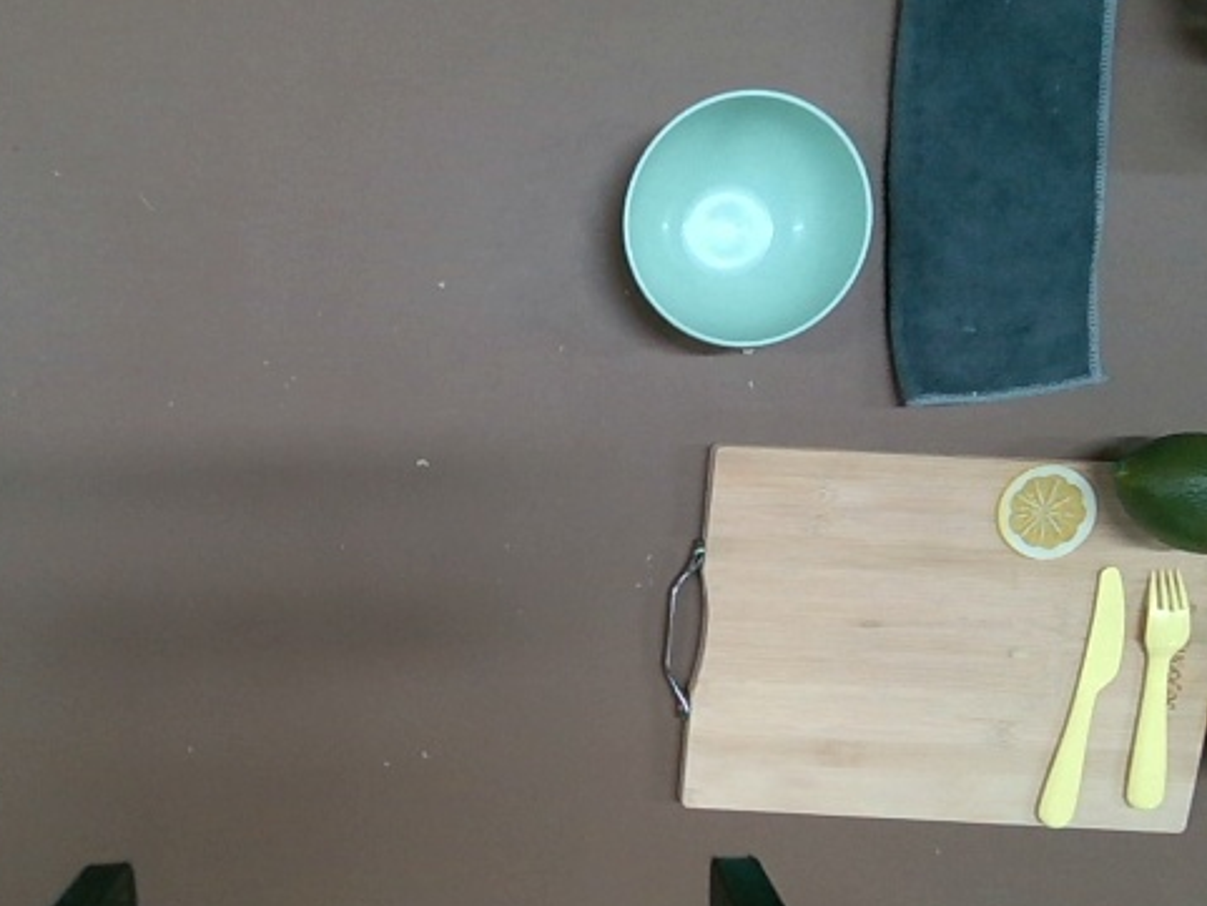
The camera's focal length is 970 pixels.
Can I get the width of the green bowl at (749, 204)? roughly 13.4 centimeters
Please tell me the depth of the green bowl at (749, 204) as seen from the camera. The depth is 55.9 centimeters.
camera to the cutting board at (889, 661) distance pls I'd say 61.0 centimeters.
